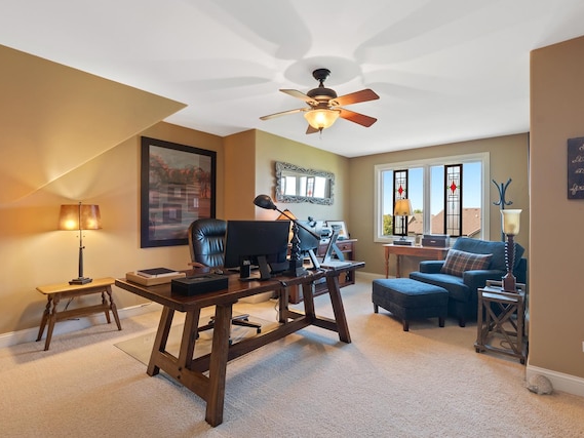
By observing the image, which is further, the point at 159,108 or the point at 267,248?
the point at 159,108

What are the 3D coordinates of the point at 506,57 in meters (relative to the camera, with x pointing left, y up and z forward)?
(-1.71, 1.28, 2.33)

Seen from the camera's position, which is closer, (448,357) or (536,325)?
(536,325)

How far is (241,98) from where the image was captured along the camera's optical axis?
322 centimetres

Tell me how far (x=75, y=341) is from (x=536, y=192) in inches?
169

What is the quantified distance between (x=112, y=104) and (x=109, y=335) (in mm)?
2320

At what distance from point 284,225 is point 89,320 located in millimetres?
2611

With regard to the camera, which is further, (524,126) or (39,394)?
(524,126)

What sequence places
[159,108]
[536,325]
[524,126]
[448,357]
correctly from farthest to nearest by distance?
[524,126] → [159,108] → [448,357] → [536,325]

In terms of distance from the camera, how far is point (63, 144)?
2.72 meters

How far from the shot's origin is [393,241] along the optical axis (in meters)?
5.36

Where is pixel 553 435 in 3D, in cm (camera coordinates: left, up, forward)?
(-150, -124, 167)

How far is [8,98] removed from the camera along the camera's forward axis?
230cm

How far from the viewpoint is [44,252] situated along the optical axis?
3.14 metres

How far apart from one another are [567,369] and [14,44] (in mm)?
4614

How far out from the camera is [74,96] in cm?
260

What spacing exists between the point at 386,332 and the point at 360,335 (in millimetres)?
306

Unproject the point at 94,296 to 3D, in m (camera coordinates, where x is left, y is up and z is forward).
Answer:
(2.26, -0.89, 3.48)

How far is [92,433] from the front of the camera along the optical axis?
175cm

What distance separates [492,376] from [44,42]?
4178 millimetres

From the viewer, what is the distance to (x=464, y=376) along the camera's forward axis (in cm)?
230

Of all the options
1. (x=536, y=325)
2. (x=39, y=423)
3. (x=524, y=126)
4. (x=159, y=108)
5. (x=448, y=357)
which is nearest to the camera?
(x=39, y=423)

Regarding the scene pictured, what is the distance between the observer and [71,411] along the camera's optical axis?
1943 millimetres
